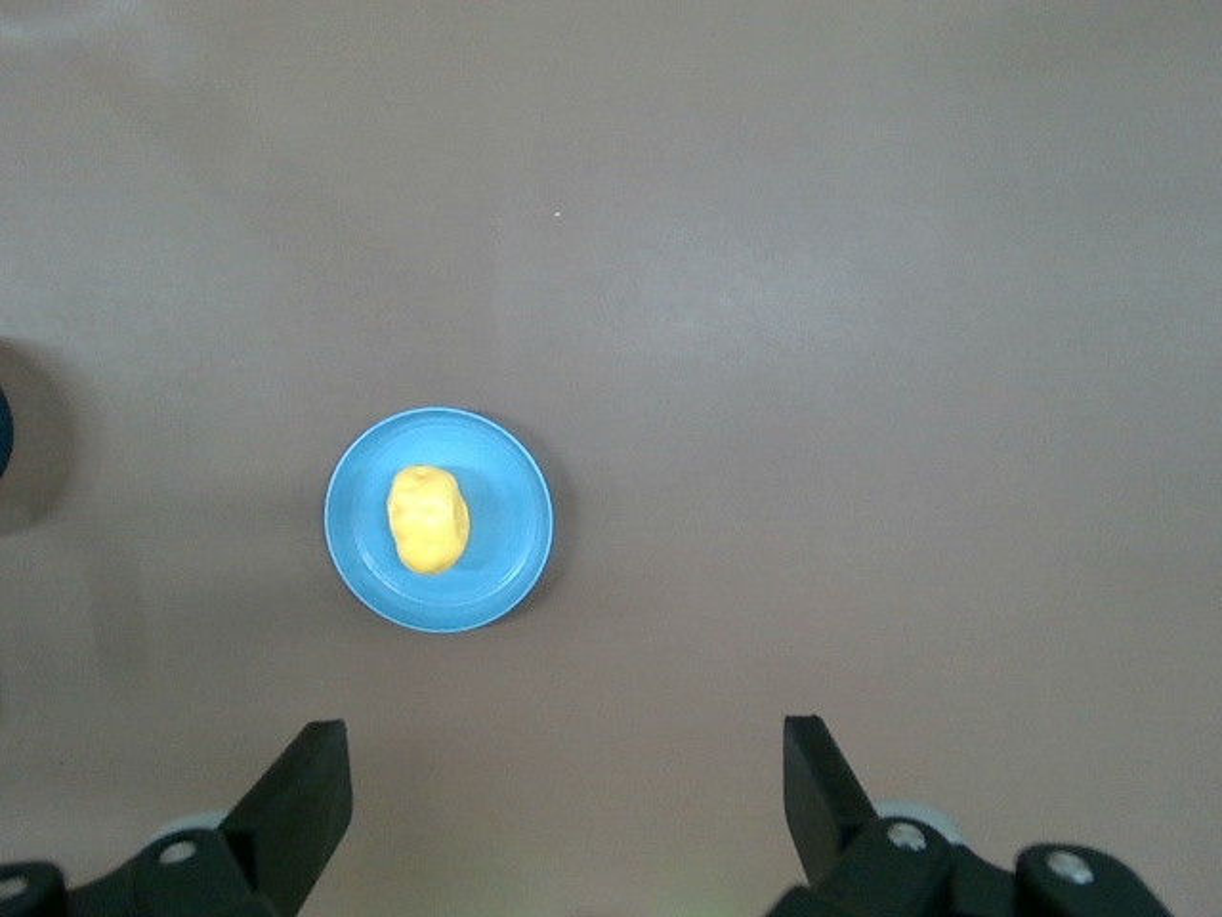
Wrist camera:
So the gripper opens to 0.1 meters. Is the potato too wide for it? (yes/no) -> No.
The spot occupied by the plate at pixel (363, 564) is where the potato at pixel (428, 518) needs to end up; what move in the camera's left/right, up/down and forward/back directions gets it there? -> Left 0.071 meters, down 0.045 meters, forward 0.051 meters.
